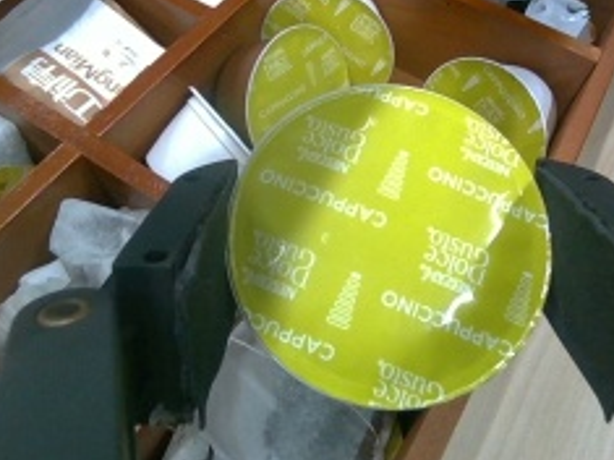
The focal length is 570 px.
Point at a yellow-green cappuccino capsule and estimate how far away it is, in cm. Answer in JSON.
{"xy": [387, 241], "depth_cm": 8.1}
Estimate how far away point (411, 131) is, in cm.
8.4
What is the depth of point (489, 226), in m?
0.082
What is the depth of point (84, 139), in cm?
16.8
